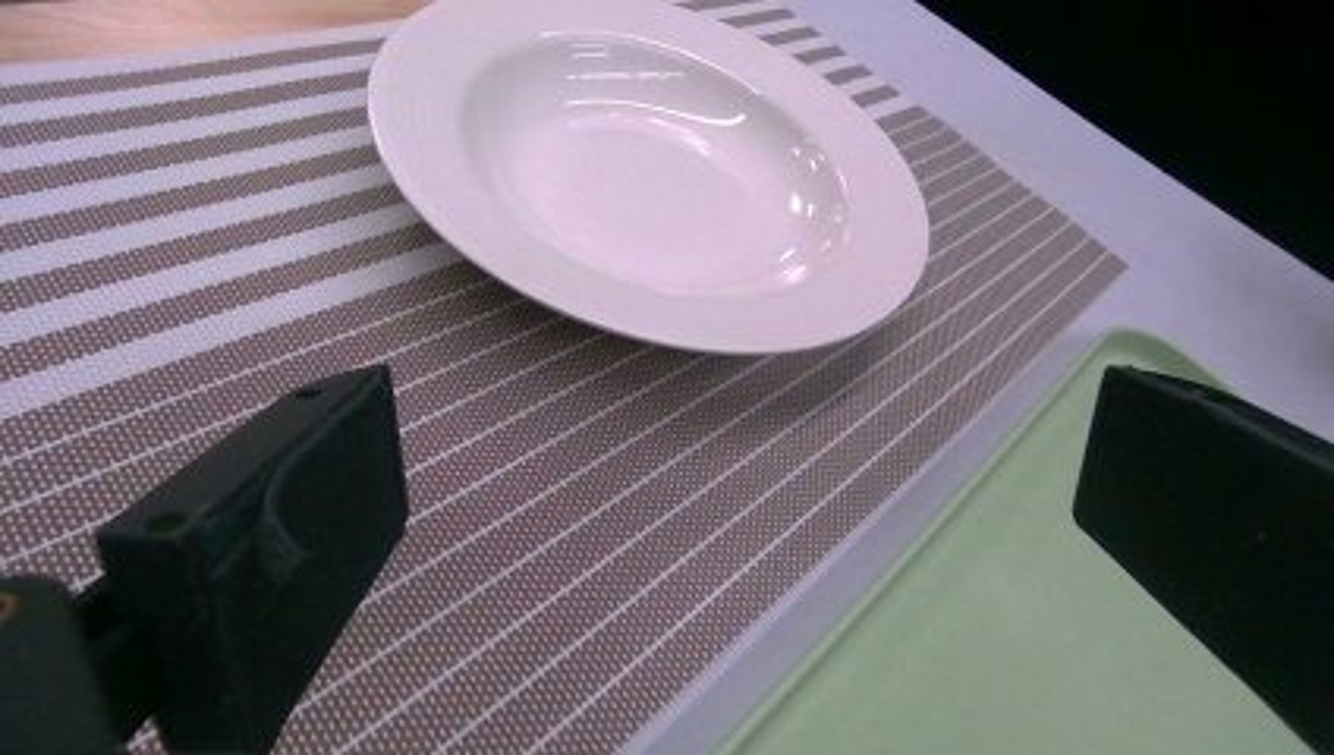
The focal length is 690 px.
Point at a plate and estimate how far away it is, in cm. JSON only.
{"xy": [627, 155], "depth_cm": 29.1}
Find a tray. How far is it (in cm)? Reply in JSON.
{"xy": [1008, 652], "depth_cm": 20.1}
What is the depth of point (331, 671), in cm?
15.3
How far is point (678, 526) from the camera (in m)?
0.199
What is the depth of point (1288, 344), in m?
0.366
